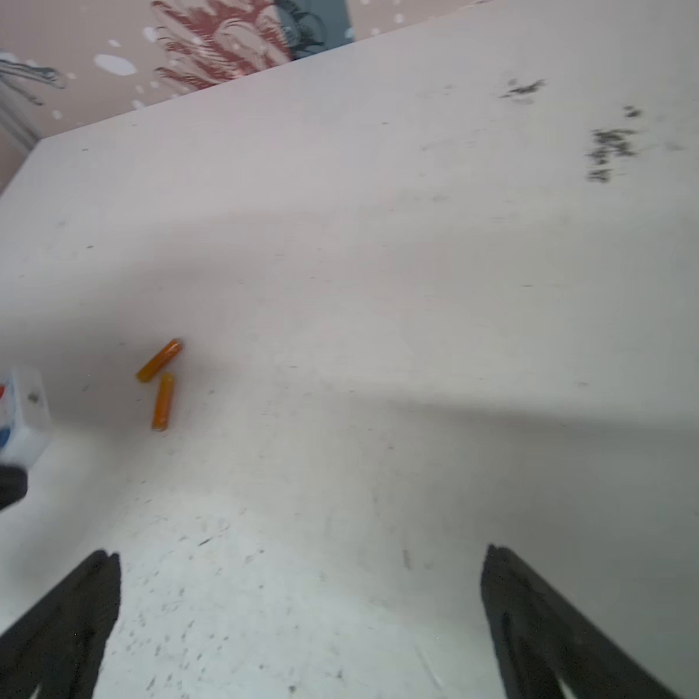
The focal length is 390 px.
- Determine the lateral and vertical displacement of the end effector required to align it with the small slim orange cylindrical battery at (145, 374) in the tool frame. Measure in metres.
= left by 0.12, down by 0.08
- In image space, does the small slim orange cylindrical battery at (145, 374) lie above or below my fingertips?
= above
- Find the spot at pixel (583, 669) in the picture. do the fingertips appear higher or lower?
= higher
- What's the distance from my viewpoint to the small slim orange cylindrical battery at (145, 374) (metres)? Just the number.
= 0.32
